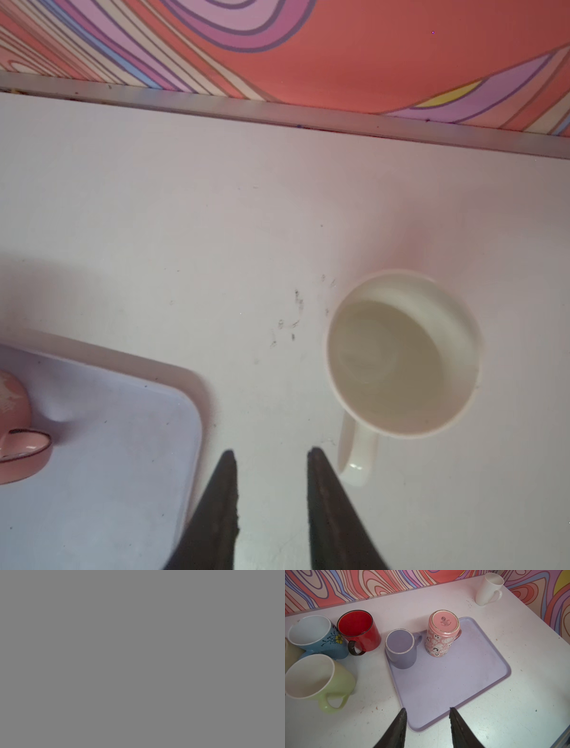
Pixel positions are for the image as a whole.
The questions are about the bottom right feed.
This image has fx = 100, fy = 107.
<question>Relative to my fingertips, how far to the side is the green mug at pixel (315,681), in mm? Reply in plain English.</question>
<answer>The sideways correction needed to align the end effector with the green mug at pixel (315,681) is 260mm left.</answer>
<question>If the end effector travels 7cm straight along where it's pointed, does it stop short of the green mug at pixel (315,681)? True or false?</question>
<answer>True.</answer>
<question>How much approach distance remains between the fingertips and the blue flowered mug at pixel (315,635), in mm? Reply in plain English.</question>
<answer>Measured along the approach axis, the fingertips are short of the blue flowered mug at pixel (315,635) by 199mm.</answer>
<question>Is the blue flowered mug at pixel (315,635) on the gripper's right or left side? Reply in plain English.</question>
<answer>In the photo, the blue flowered mug at pixel (315,635) is found to the left of the gripper.</answer>
